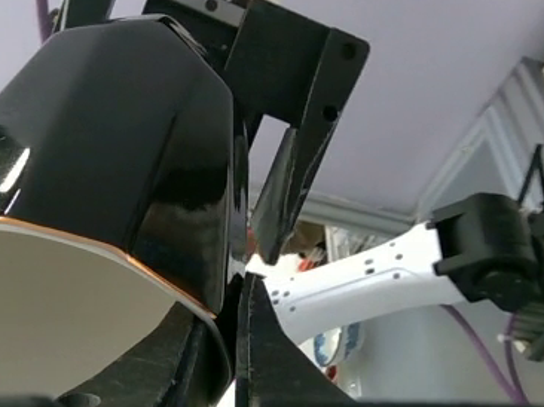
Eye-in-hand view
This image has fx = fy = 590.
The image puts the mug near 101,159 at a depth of 12.3 cm.
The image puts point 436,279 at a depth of 49.0 cm.
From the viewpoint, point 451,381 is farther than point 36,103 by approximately 57.1 cm.
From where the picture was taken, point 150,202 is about 12.0 cm away.
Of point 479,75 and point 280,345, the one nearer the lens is point 280,345.
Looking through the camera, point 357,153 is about 82.5 cm away.
